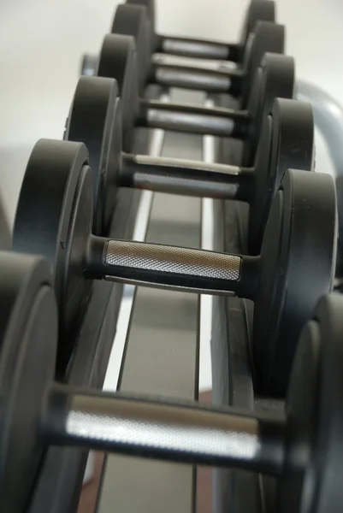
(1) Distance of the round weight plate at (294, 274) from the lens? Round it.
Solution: 0.64 meters.
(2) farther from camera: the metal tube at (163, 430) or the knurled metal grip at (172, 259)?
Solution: The knurled metal grip.
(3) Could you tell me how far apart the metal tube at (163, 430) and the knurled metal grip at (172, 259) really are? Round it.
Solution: 0.19 meters.
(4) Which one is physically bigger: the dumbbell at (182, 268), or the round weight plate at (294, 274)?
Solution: The dumbbell.
